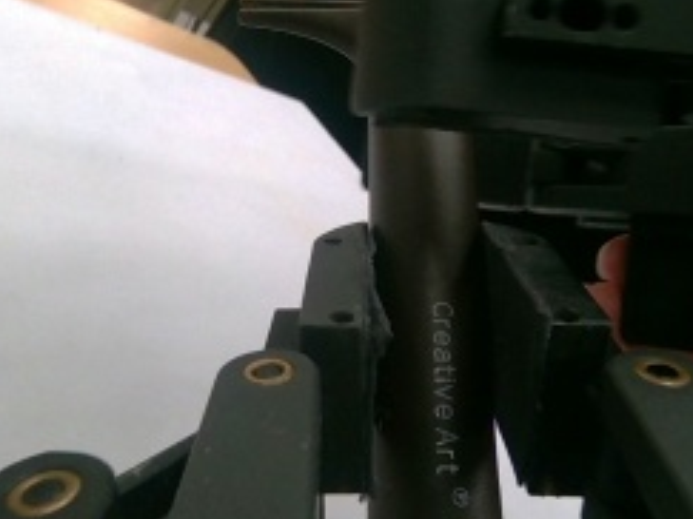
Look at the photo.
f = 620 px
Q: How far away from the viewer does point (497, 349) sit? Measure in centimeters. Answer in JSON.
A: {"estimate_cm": 9}
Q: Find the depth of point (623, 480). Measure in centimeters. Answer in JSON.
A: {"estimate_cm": 7}
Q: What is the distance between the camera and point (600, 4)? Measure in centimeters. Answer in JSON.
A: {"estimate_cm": 7}
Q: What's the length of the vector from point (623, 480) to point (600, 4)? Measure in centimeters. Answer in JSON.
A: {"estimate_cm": 5}
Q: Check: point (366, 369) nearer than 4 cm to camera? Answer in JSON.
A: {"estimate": false}
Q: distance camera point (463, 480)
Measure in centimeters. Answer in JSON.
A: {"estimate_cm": 8}
